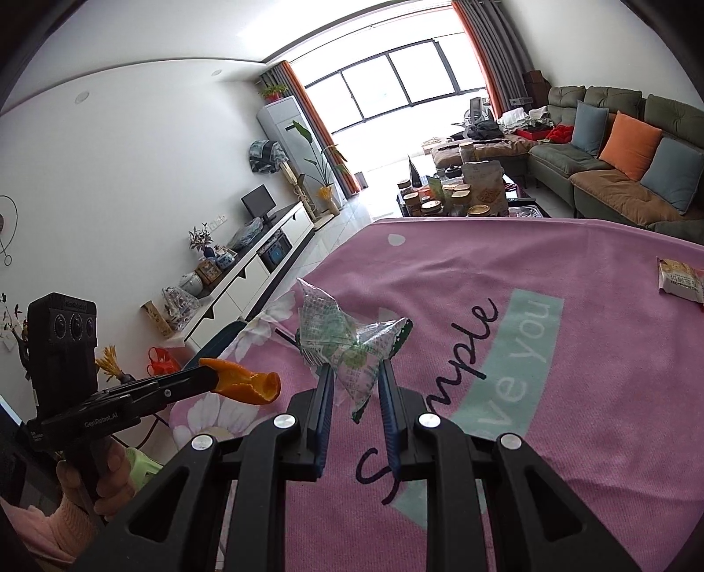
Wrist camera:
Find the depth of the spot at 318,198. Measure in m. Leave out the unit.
3.24

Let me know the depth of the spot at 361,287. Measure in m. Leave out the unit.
0.29

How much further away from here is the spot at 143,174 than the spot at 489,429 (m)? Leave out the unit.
1.32

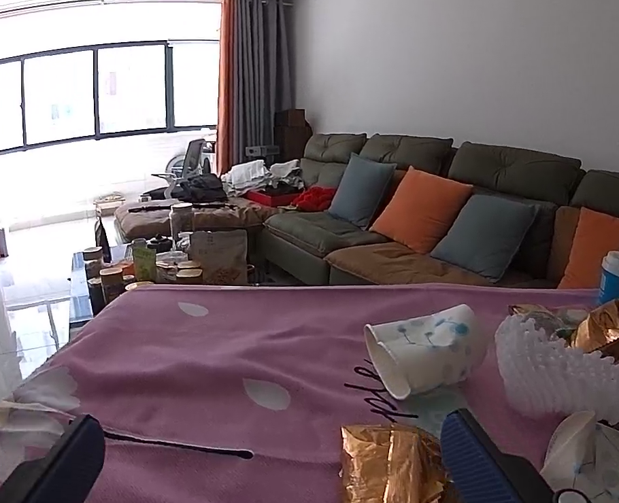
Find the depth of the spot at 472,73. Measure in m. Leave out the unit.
2.07

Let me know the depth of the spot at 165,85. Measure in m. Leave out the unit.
4.09

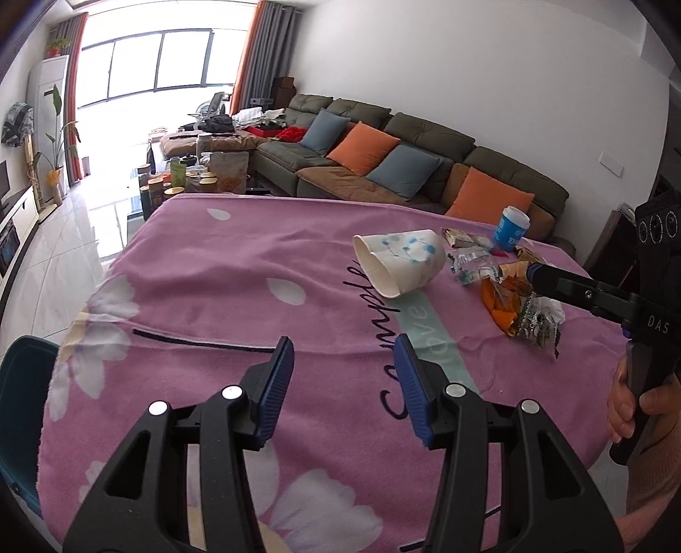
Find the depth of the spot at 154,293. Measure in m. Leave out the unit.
0.17

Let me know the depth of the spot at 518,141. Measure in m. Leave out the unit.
1.25

